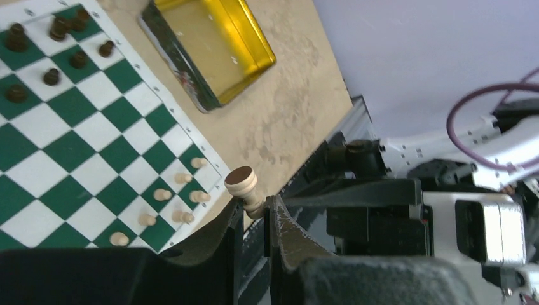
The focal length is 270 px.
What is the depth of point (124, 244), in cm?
33.4
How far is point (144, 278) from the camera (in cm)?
3.5
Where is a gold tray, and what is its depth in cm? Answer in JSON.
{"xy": [214, 27], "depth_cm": 47.4}
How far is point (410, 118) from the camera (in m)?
0.807
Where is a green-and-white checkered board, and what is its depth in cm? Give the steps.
Position in the image: (102, 138)
Opposite edges: (114, 26), (114, 231)
Size in the image = 231 − 26 = 205 px
Real size ≈ 26.5 cm
Distance from the camera = focal length × real size / size in the image = 270 × 26.5 / 205 = 34.9 cm
